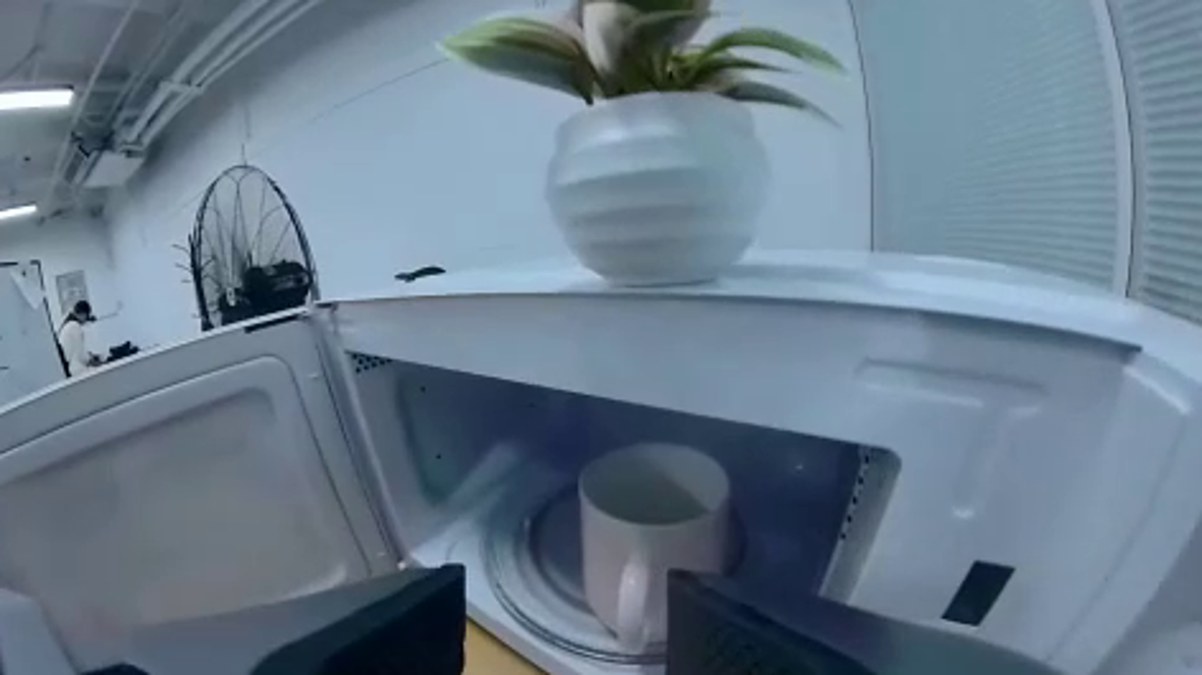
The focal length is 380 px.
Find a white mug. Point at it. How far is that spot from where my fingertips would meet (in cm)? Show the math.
Where the fingertips would meet: pixel (548, 561), depth: about 10.7 cm
White mug: pixel (637, 546), depth: about 17.0 cm
Forward = object depth - fingertip depth = 17.0 - 10.7 = 6.3 cm
Right of the fingertips: about 3.8 cm
Down from the fingertips: about 2.4 cm
Distance = sqrt(forward^2 + right^2 + down^2) = sqrt(6.3^2 + 3.8^2 + 2.4^2) = 7.7 cm
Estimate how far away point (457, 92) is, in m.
1.737
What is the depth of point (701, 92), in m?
0.070
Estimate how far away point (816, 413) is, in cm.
7.8
